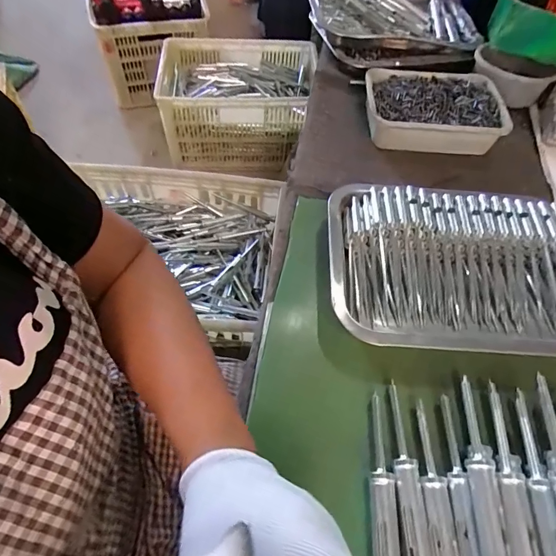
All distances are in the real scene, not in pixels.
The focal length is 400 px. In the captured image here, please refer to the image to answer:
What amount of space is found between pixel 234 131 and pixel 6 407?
40.65 inches

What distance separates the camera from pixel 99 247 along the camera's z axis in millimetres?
310

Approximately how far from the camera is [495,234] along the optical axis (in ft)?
1.302

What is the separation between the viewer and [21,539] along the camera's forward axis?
191 millimetres

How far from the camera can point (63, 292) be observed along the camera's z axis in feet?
0.760

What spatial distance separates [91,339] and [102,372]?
0.077ft

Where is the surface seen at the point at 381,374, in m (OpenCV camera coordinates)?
(0.090, 0.084, 0.346)

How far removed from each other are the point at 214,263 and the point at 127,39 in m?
0.816

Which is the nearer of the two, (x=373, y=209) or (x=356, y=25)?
(x=373, y=209)

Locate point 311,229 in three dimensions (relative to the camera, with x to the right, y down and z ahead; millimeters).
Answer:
(38, -56, 453)

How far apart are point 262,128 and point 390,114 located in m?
0.683

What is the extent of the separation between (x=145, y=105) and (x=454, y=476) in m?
1.382

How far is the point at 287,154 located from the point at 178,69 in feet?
1.360

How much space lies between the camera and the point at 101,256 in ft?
1.018

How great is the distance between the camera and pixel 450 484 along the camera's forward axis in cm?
29.2

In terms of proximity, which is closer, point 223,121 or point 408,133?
point 408,133

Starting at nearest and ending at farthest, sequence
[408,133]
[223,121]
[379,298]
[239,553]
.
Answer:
[239,553] → [379,298] → [408,133] → [223,121]

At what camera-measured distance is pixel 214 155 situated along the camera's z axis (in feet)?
3.890

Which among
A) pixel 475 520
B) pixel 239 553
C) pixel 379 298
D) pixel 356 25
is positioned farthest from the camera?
pixel 356 25

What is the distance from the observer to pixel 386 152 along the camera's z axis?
50.8 centimetres

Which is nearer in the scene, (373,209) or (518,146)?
(373,209)

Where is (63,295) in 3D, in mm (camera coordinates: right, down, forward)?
(-125, 10, 232)

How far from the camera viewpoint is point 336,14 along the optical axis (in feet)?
1.995
